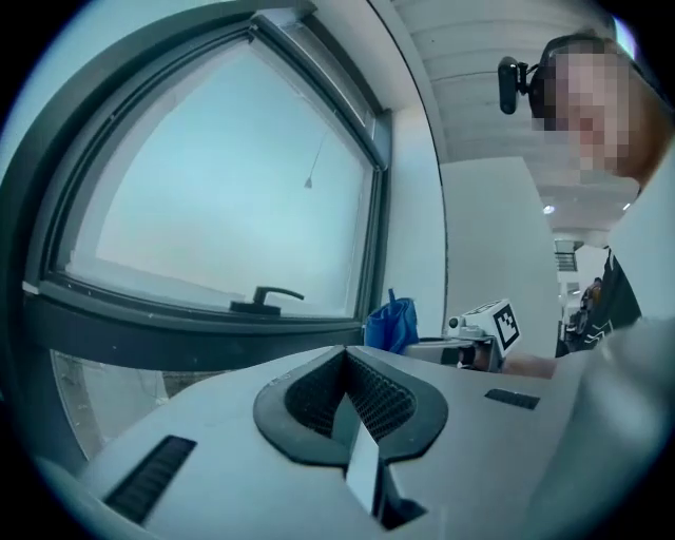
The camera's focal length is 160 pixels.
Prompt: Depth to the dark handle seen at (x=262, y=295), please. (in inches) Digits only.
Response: 13.0

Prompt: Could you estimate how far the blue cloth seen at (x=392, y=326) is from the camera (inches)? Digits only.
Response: 7.4

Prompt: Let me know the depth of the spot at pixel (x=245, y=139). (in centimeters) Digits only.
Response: 29.5

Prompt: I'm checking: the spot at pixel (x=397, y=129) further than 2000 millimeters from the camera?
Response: nope

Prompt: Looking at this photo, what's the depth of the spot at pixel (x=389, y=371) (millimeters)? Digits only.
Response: 72

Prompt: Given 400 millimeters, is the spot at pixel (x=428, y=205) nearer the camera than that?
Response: nope

